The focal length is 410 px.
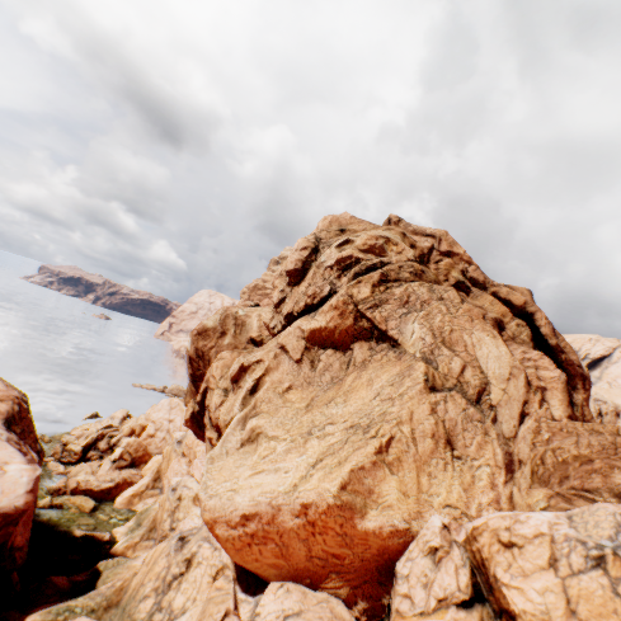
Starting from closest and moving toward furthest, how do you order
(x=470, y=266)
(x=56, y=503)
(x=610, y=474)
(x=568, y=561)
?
(x=568, y=561), (x=610, y=474), (x=470, y=266), (x=56, y=503)

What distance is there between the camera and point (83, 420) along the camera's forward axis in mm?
71713

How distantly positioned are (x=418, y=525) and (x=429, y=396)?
686 centimetres

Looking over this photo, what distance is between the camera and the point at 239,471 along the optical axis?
2305cm

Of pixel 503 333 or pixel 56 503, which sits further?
pixel 56 503

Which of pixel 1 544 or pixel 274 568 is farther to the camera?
pixel 1 544

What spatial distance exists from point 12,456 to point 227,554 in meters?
15.6

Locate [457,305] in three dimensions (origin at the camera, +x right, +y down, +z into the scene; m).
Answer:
(11.10, -0.39, 29.77)

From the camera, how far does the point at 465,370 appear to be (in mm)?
26678

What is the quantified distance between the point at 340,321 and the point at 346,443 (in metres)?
8.40

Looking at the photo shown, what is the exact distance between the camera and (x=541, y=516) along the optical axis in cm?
1816

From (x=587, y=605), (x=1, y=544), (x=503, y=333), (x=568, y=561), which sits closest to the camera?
(x=587, y=605)

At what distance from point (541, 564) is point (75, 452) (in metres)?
54.8

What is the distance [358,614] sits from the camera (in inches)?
830

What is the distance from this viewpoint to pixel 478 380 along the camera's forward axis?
87.4ft

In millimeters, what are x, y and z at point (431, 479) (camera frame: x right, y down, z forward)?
(6585, 9069, 22132)

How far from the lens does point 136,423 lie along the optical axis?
6043cm

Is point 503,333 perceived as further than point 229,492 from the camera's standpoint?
Yes

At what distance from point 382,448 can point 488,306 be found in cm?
1774

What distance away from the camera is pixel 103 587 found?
26.5m

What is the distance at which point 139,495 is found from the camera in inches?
1945

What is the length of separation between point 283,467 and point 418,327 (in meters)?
12.7

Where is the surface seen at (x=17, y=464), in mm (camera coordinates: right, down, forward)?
(-17858, 9350, 26711)
